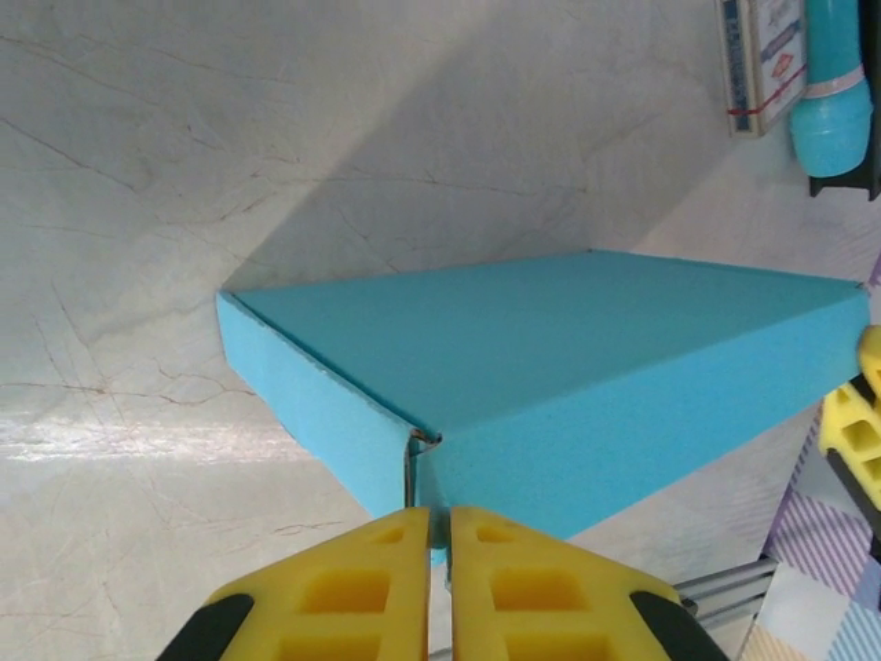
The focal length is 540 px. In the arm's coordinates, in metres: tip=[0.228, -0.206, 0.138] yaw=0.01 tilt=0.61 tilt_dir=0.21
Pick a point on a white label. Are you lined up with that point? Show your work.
White label: pixel (766, 65)
Spot straight below the gripper: (354, 456)
Offset right in the picture ≈ 0.296 m
Offset up in the picture ≈ 0.104 m
Picture right, in the arm's axes = (cos(yaw), sin(yaw)) = (cos(0.01), sin(0.01)) = (1.000, 0.010)
Picture up, in the arm's axes = (-sin(yaw), cos(yaw)) = (-0.010, 1.000)
Move = offset right · picture right + offset up · picture up = 0.296 · (1.000, 0.010) + 0.104 · (-0.010, 1.000) = (0.295, 0.107) m
Target = tip + move = (0.228, -0.206) + (0.295, 0.107) = (0.523, -0.099) m
Distance to move = √(0.295² + 0.107²) = 0.314 m
Lined up (within 0.02 m)? 0.314 ≥ 0.02, so no
